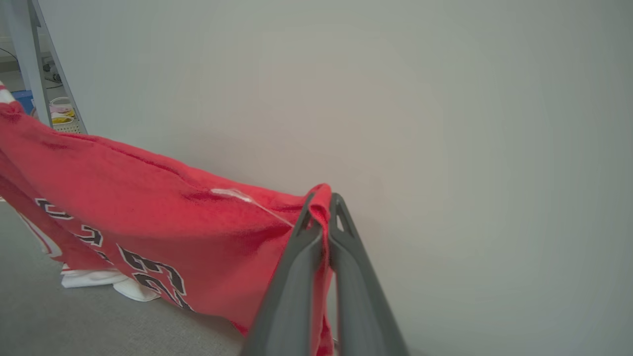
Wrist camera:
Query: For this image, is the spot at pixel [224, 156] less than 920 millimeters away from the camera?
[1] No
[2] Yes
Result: 2
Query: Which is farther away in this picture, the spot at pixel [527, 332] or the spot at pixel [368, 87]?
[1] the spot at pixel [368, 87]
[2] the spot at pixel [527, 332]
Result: 2
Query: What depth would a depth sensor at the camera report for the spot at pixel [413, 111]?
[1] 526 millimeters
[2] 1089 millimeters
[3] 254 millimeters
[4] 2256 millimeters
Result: 3
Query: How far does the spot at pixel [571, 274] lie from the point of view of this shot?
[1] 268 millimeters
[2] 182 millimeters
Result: 1
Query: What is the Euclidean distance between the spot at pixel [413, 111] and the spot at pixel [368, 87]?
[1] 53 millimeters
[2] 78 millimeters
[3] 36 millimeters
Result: 1
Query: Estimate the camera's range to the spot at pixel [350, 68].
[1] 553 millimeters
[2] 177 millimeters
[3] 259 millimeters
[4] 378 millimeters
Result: 3
